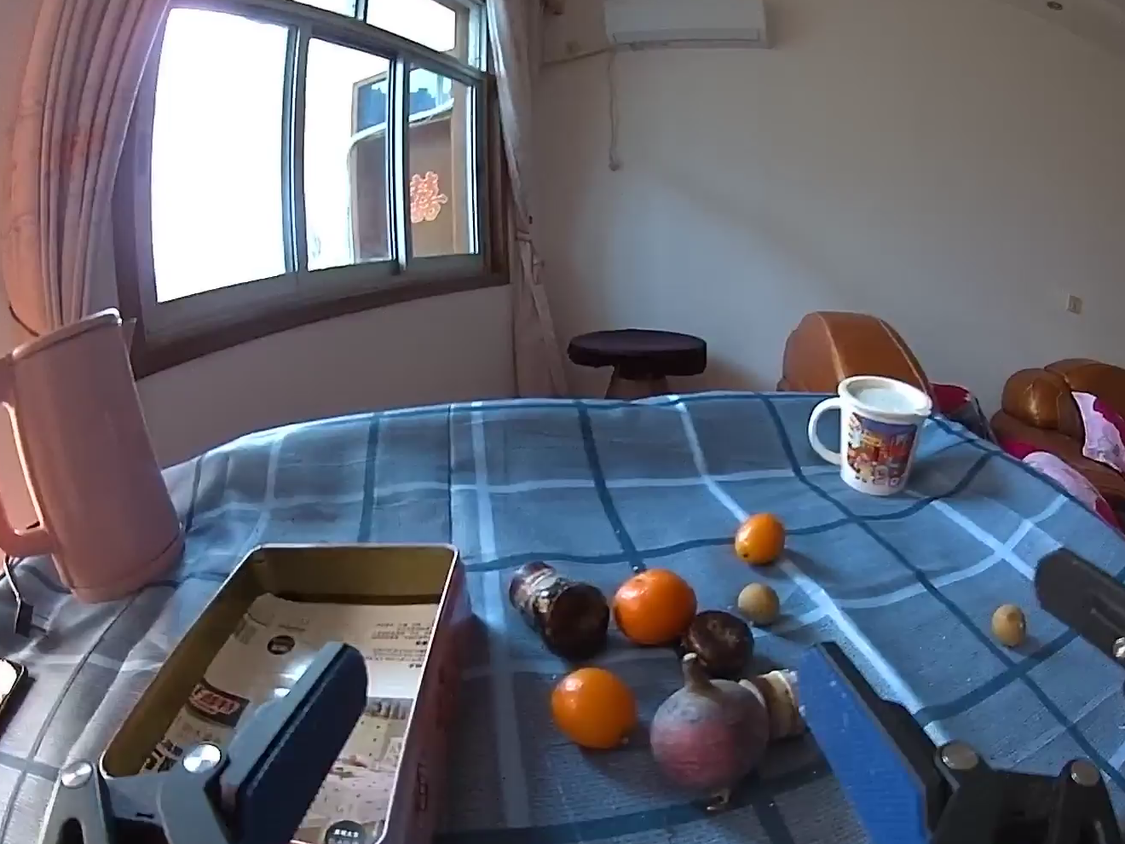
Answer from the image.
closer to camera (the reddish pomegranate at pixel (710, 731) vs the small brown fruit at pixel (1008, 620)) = The reddish pomegranate.
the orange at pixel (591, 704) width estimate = 3.8 cm.
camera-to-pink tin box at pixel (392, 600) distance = 32.2 cm.
